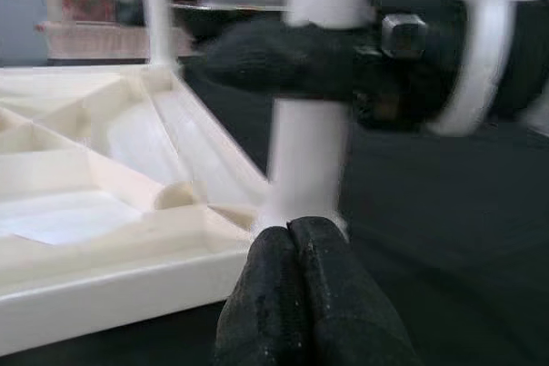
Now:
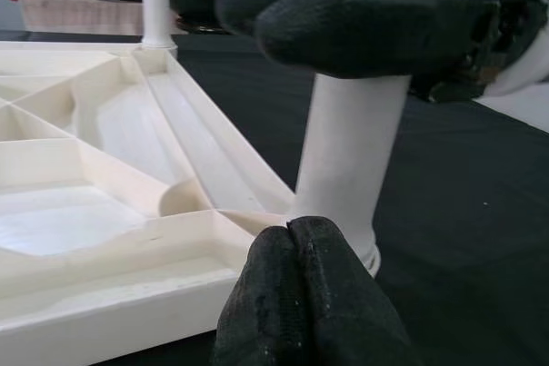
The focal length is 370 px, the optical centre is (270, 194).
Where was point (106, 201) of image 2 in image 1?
[112, 202]
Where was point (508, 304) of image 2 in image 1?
[480, 290]
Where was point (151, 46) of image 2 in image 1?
[156, 67]
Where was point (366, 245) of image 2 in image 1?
hidden
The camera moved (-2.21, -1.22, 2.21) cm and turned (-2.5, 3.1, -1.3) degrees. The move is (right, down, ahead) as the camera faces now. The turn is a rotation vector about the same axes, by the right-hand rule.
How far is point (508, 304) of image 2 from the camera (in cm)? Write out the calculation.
Same point in image 1: (480, 290)
Lens distortion: small
With the camera's turn undone = (480, 290) rotated by (2.5, -3.1, 1.3) degrees = (450, 275)
Shift in x = 450 - 508 = -58 px
Pixels from centre = 450 - 270 = 180 px
Depth = (focal length × move right - pixels from centre × move ahead) / shift = (370 × (-2.21) - 180 × 2.21) / (-58) = (-817.7 - 397.8) / (-58) = -1215.5 / (-58) = 21.0 cm
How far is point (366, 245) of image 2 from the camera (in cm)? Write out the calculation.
Same point in image 1: hidden, so can't triangulate
Estimated depth ≈ 17.9 cm
